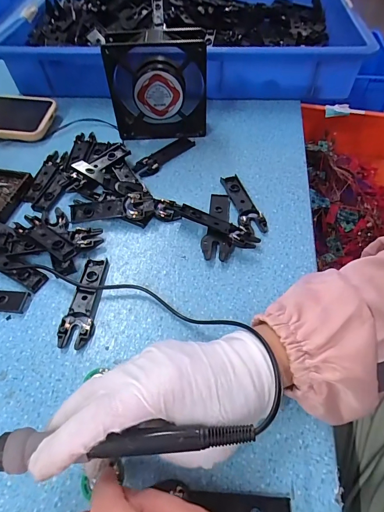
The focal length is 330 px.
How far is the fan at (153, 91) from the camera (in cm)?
42.8
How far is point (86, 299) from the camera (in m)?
0.30
